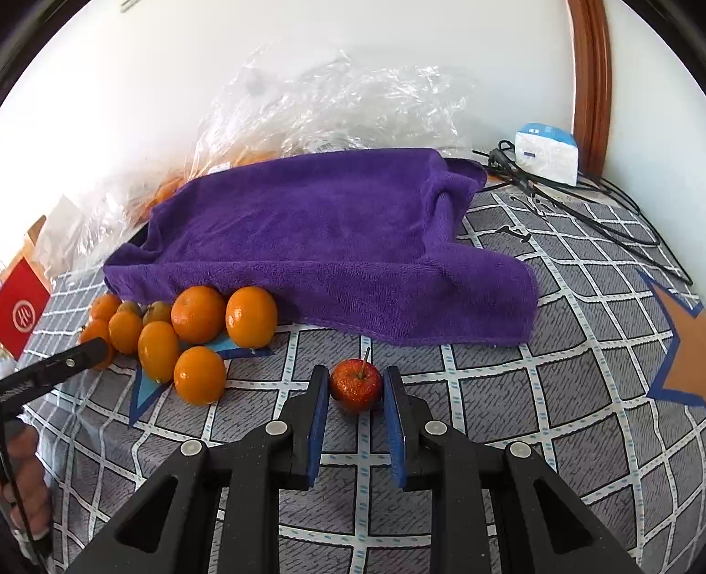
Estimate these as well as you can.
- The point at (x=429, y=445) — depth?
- 6.7 centimeters
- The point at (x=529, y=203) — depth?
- 23.3 centimeters
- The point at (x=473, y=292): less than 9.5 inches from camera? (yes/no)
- Yes
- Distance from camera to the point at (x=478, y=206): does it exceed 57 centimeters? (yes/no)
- No
